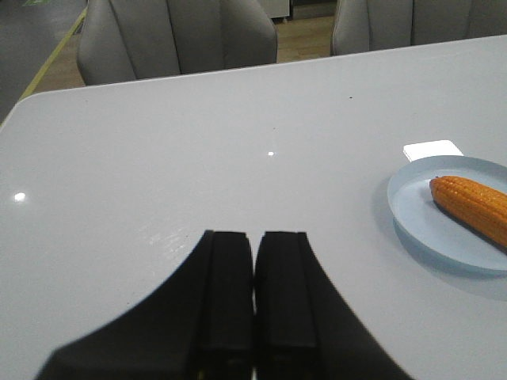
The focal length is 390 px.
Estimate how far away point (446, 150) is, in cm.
55.9
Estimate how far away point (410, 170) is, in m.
0.510
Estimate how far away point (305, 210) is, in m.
0.482
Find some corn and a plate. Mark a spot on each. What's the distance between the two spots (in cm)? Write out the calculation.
Corn: at (478, 205), depth ≈ 42.3 cm
Plate: at (436, 233), depth ≈ 43.8 cm
Difference across the image ≈ 5.0 cm
Depth difference = 43.8 - 42.3 = 1.5 cm
Distance = √(difference across the image² + depth difference²) = √(5.0² + 1.5²) = 5.2 cm
